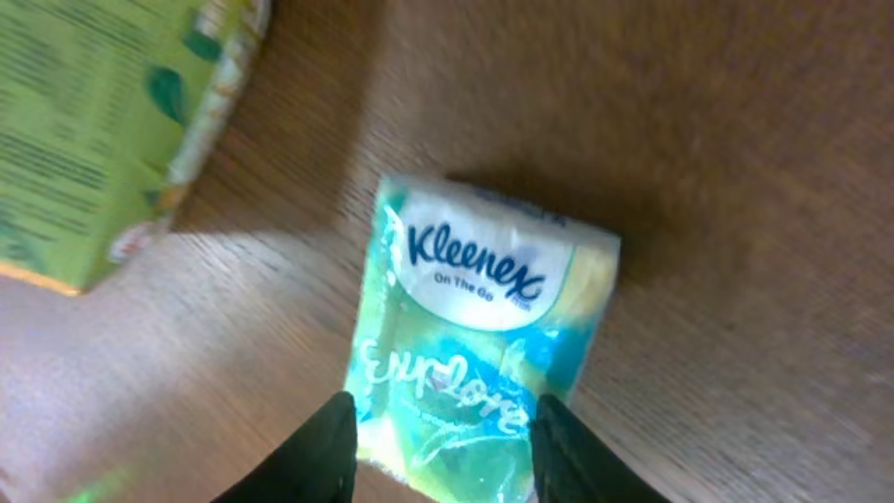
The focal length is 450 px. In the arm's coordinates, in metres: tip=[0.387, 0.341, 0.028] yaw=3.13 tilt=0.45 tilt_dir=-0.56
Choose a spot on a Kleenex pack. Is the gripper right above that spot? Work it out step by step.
Kleenex pack: at (475, 336)
Going straight down, the gripper lands at: (448, 407)
Error right in the image ≈ 0.006 m
Error up in the image ≈ 0.018 m
Image right, in the arm's axes = (cos(yaw), sin(yaw)) = (cos(3.13), sin(3.13)) = (-1.000, 0.012)
Image up, in the arm's axes = (-sin(yaw), cos(yaw)) = (-0.012, -1.000)
Move = error right × image right + error up × image up = 0.006 × (-1.000, 0.012) + 0.018 × (-0.012, -1.000) = (-0.006, -0.018) m
Goal = tip + move = (0.387, 0.341) + (-0.006, -0.018) = (0.381, 0.323) m
Length of the move = √((-0.006)² + (-0.018)²) = 0.019 m
Lined up (within 0.02 m)? 0.019 < 0.02, so yes
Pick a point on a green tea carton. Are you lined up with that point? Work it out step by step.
Green tea carton: at (97, 126)
Going straight down, the gripper lands at: (448, 407)
Error right in the image ≈ -0.086 m
Error up in the image ≈ 0.060 m
Image right, in the arm's axes = (cos(yaw), sin(yaw)) = (cos(3.13), sin(3.13)) = (-1.000, 0.012)
Image up, in the arm's axes = (-sin(yaw), cos(yaw)) = (-0.012, -1.000)
Move = error right × image right + error up × image up = -0.086 × (-1.000, 0.012) + 0.060 × (-0.012, -1.000) = (0.085, -0.061) m
Goal = tip + move = (0.387, 0.341) + (0.085, -0.061) = (0.472, 0.280) m
Length of the move = √(0.085² + (-0.061)²) = 0.105 m
Lined up (within 0.02 m)? 0.105 ≥ 0.02, so no
